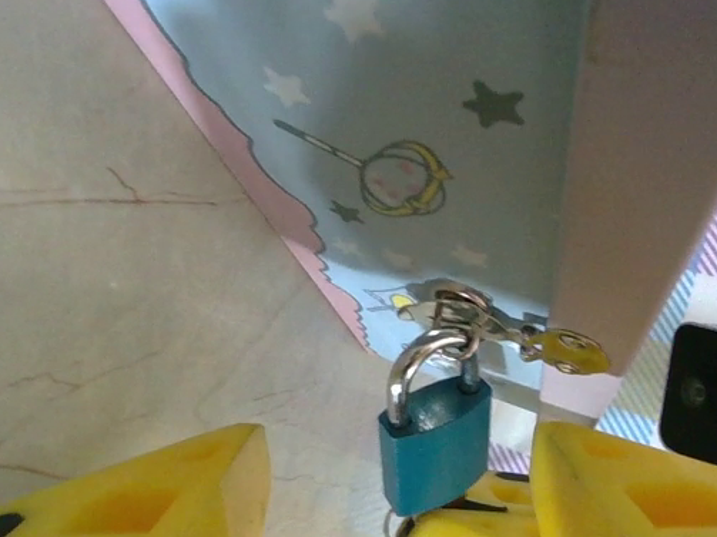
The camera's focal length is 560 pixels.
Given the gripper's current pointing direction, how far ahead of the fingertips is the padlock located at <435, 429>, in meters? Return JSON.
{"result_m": 0.017}

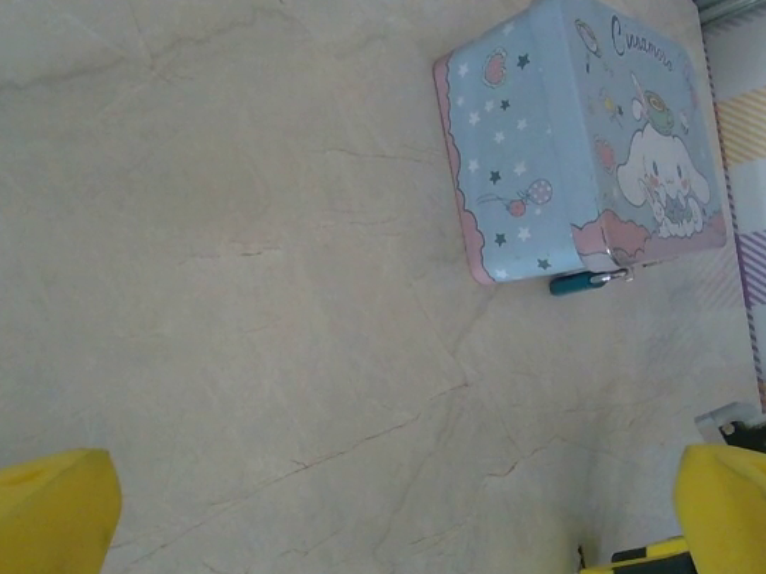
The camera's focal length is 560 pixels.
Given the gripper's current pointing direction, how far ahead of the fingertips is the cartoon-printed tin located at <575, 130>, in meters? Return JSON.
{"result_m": 0.168}

